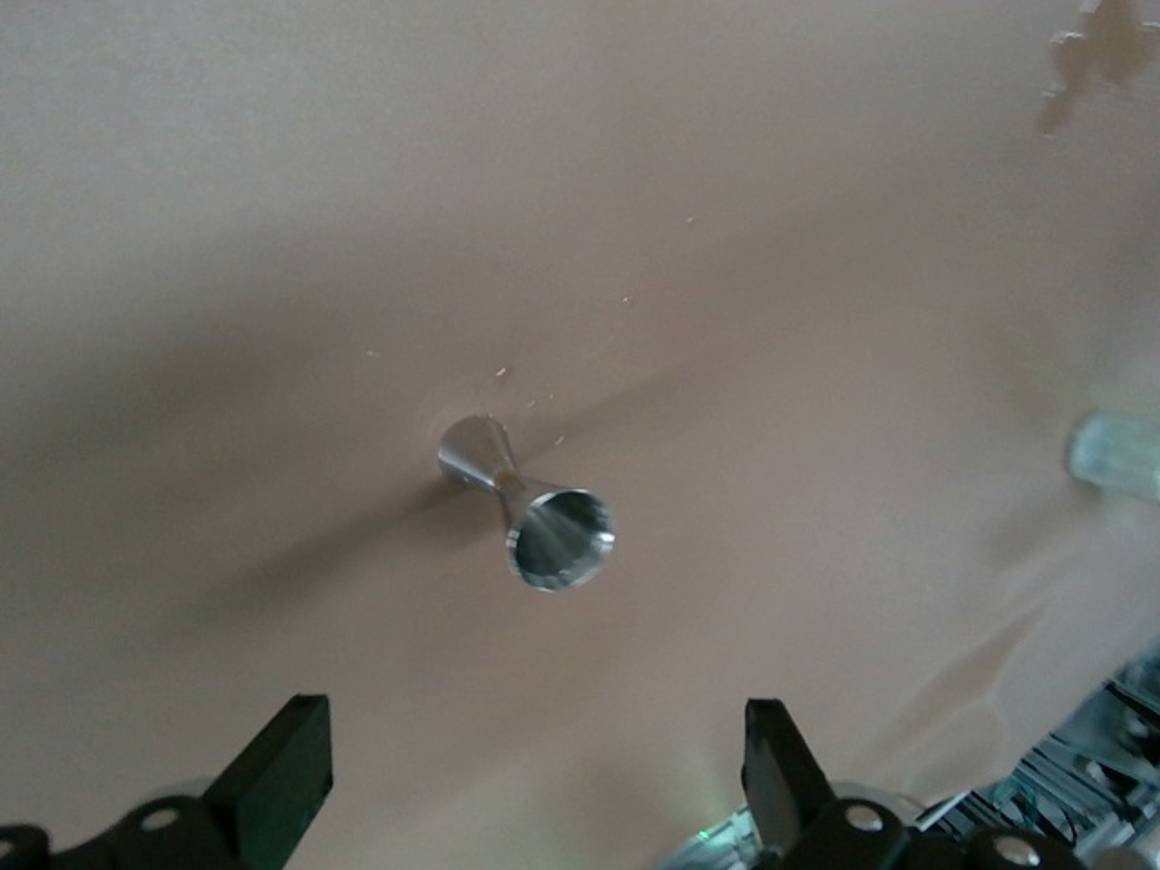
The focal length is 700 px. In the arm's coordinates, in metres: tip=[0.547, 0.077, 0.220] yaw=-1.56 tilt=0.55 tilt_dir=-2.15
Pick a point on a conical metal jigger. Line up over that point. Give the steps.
Conical metal jigger: at (562, 535)
Where the gripper would land: (357, 420)
Gap right in the picture: about 0.067 m
Gap up in the picture: about -0.035 m
Picture right, in the arm's axes = (cos(yaw), sin(yaw)) = (cos(-1.56), sin(-1.56)) = (0.011, -1.000)
Picture up, in the arm's axes = (-sin(yaw), cos(yaw)) = (1.000, 0.011)
Move = gap right * picture right + gap up * picture up = 0.067 * (0.011, -1.000) + (-0.035) * (1.000, 0.011) = (-0.034, -0.067) m
New position = tip + move = (0.547, 0.077) + (-0.034, -0.067) = (0.513, 0.010) m
Distance to move = sqrt((-0.034)^2 + (-0.067)^2) = 0.075 m
Lined up to begin with (within 0.02 m)? 0.075 >= 0.02, so no
